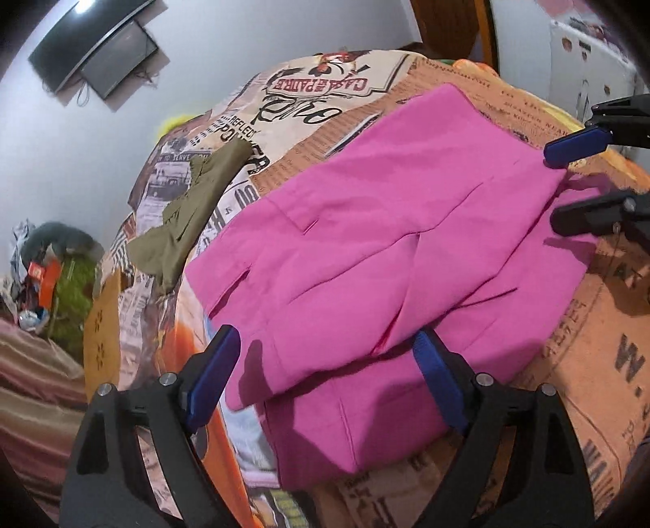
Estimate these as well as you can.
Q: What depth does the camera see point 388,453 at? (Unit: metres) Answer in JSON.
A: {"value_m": 0.081}
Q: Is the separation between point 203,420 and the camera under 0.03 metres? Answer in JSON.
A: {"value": false}
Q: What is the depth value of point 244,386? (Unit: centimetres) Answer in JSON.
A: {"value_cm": 11.4}
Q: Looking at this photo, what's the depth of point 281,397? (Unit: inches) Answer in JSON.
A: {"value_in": 4.6}
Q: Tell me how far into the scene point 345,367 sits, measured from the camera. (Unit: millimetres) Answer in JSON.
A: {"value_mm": 117}
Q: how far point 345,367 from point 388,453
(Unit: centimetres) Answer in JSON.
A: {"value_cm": 4.9}
